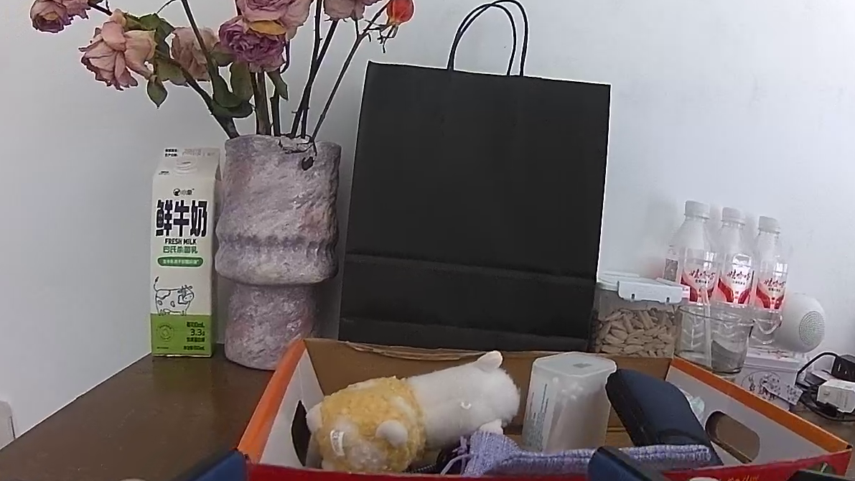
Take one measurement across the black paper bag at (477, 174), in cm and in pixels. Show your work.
True size ≈ 24.9 cm
Endpoints: (354, 163), (604, 187)
Apparent size = sqrt((604 - 354)^2 + (187 - 163)^2) = 251 px
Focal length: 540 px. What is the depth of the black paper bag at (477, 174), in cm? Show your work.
Depth = focal length * true size / apparent size = 540 * 24.9 / 251 = 53.6 cm
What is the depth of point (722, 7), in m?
0.566
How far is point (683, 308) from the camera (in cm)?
52.9
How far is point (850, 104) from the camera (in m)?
0.583
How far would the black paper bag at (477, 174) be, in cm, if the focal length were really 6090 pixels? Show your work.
Depth = focal length * true size / apparent size = 6090 * 24.9 / 251 = 604.1 cm
